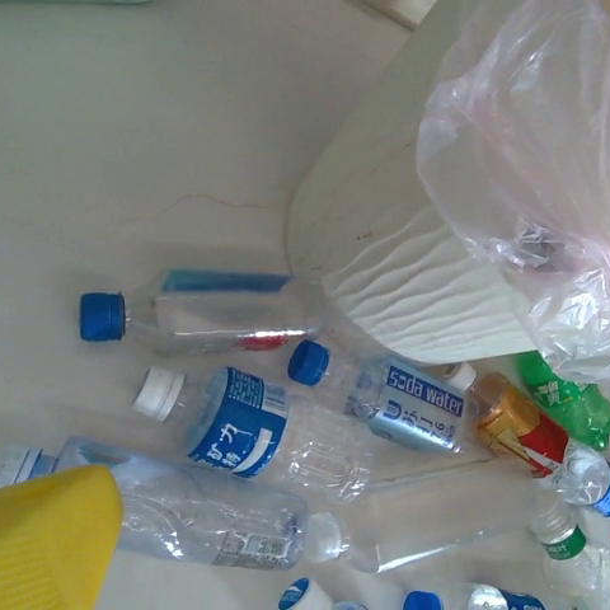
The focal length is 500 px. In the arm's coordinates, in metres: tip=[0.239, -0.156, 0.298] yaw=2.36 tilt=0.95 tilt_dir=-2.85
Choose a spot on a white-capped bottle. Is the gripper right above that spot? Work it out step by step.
White-capped bottle: pixel (186, 511)
Where the gripper would land: (135, 488)
Offset right in the picture: about 0.028 m
Offset up in the picture: about -0.013 m
Picture right, in the arm's axes = (cos(yaw), sin(yaw)) = (cos(2.36), sin(2.36)) = (-0.710, 0.704)
Picture up, in the arm's axes = (-sin(yaw), cos(yaw)) = (-0.704, -0.710)
Move = offset right * picture right + offset up * picture up = 0.028 * (-0.710, 0.704) + (-0.013) * (-0.704, -0.710) = (-0.011, 0.029) m
Goal = tip + move = (0.239, -0.156) + (-0.011, 0.029) = (0.228, -0.127) m
Distance to move = sqrt((-0.011)^2 + 0.029^2) = 0.031 m
Lined up (within 0.02 m)? 0.031 >= 0.02, so no
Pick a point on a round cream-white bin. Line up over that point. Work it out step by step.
Round cream-white bin: pixel (366, 229)
Where the gripper would land: (135, 488)
Offset right in the picture: about 0.101 m
Offset up in the picture: about 0.154 m
Picture right, in the arm's axes = (cos(yaw), sin(yaw)) = (cos(2.36), sin(2.36)) = (-0.710, 0.704)
Picture up, in the arm's axes = (-sin(yaw), cos(yaw)) = (-0.704, -0.710)
Move = offset right * picture right + offset up * picture up = 0.101 * (-0.710, 0.704) + 0.154 * (-0.704, -0.710) = (-0.180, -0.038) m
Goal = tip + move = (0.239, -0.156) + (-0.180, -0.038) = (0.059, -0.194) m
Distance to move = sqrt((-0.180)^2 + (-0.038)^2) = 0.184 m
Lined up already (within 0.02 m)? 0.184 >= 0.02, so no
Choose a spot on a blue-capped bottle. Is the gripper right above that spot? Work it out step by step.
Blue-capped bottle: pixel (188, 310)
Where the gripper would land: (135, 488)
Offset right in the picture: about 0.015 m
Offset up in the picture: about 0.107 m
Picture right, in the arm's axes = (cos(yaw), sin(yaw)) = (cos(2.36), sin(2.36)) = (-0.710, 0.704)
Picture up, in the arm's axes = (-sin(yaw), cos(yaw)) = (-0.704, -0.710)
Move = offset right * picture right + offset up * picture up = 0.015 * (-0.710, 0.704) + 0.107 * (-0.704, -0.710) = (-0.086, -0.065) m
Goal = tip + move = (0.239, -0.156) + (-0.086, -0.065) = (0.153, -0.221) m
Distance to move = sqrt((-0.086)^2 + (-0.065)^2) = 0.108 m
Lined up (within 0.02 m)? 0.108 >= 0.02, so no
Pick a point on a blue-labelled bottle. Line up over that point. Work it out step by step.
Blue-labelled bottle: pixel (408, 407)
Where the gripper would land: (135, 488)
Offset right in the picture: about 0.183 m
Offset up in the picture: about 0.057 m
Picture right, in the arm's axes = (cos(yaw), sin(yaw)) = (cos(2.36), sin(2.36)) = (-0.710, 0.704)
Picture up, in the arm's axes = (-sin(yaw), cos(yaw)) = (-0.704, -0.710)
Move = offset right * picture right + offset up * picture up = 0.183 * (-0.710, 0.704) + 0.057 * (-0.704, -0.710) = (-0.170, 0.088) m
Goal = tip + move = (0.239, -0.156) + (-0.170, 0.088) = (0.069, -0.068) m
Distance to move = sqrt((-0.170)^2 + 0.088^2) = 0.191 m
Lined up already (within 0.02 m)? 0.191 >= 0.02, so no
